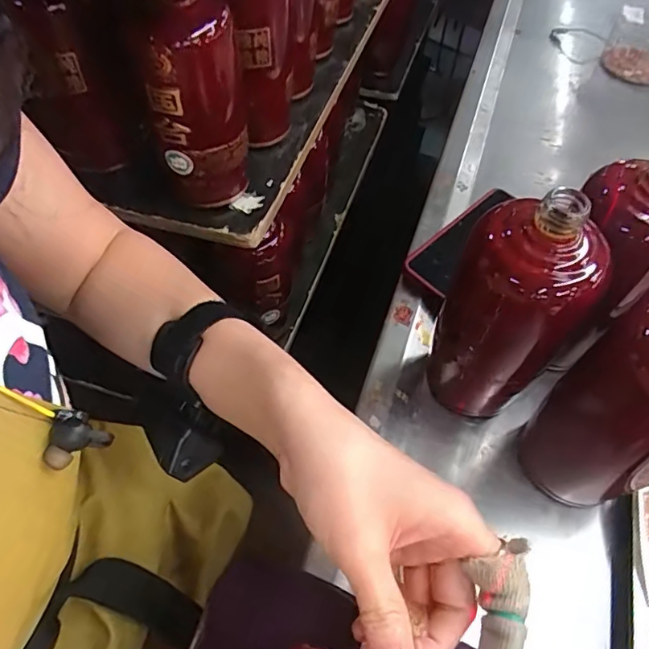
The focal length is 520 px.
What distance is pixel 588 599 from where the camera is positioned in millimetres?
409

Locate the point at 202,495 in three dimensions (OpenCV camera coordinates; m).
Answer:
(-0.107, 0.151, 0.459)

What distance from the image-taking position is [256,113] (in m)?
0.55

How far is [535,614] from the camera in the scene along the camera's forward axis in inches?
16.70

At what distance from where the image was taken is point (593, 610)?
40.4 cm

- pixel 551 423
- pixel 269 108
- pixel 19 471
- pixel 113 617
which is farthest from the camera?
pixel 269 108

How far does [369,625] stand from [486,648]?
0.183 feet

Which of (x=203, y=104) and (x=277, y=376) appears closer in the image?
(x=277, y=376)

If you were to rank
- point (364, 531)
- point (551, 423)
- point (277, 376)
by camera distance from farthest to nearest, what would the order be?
point (551, 423)
point (277, 376)
point (364, 531)

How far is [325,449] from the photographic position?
9.49 inches

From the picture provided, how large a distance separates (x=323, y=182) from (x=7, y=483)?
56.6cm

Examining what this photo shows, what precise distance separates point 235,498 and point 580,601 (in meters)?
0.30

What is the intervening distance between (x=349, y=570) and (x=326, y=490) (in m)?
0.04

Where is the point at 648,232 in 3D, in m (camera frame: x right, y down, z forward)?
(0.203, -0.057, 0.321)

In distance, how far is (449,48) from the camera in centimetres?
194.6

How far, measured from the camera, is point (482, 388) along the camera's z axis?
38.6 centimetres

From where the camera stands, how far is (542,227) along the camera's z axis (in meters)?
0.28

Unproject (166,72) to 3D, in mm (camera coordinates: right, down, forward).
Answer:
(-112, -179, 375)

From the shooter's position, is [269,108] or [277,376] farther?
[269,108]

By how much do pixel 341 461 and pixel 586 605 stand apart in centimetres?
30.7

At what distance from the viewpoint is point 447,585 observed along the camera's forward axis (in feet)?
0.84

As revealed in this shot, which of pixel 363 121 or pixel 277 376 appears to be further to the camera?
pixel 363 121

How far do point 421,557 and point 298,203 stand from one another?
47.6cm
